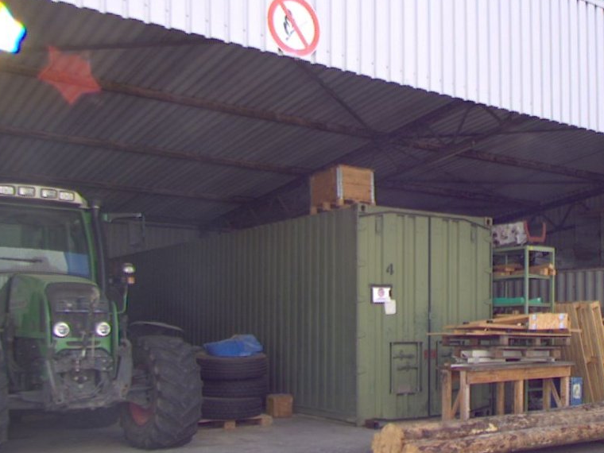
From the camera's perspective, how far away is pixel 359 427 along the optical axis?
9.99 metres

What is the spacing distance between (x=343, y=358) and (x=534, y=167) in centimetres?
994

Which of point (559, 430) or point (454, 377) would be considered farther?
point (454, 377)

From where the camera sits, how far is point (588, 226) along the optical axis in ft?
65.9

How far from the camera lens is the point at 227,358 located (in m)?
10.3

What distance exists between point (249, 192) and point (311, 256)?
8.91 m

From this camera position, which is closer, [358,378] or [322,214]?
[358,378]

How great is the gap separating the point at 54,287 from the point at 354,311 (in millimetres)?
3730

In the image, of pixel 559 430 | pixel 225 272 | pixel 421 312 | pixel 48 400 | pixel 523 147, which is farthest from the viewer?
pixel 523 147

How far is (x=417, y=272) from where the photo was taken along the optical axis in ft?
35.5

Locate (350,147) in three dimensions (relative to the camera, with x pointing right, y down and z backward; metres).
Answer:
(1.05, -1.56, -16.63)

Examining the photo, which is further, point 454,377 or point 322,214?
point 322,214

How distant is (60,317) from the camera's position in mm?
8303

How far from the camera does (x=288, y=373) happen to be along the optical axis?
11719 mm

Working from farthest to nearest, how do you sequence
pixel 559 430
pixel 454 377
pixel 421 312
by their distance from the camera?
pixel 421 312 → pixel 454 377 → pixel 559 430

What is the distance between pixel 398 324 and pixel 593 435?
10.9 ft

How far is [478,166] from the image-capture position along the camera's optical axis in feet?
60.3

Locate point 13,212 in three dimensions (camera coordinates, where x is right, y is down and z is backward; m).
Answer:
(-3.29, -0.13, -9.90)

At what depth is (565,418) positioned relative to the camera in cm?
806

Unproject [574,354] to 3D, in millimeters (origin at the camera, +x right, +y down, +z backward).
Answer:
(4030, 1805, -11119)

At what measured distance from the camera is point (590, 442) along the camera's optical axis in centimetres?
848

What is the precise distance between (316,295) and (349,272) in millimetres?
842

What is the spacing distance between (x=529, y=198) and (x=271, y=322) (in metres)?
11.6
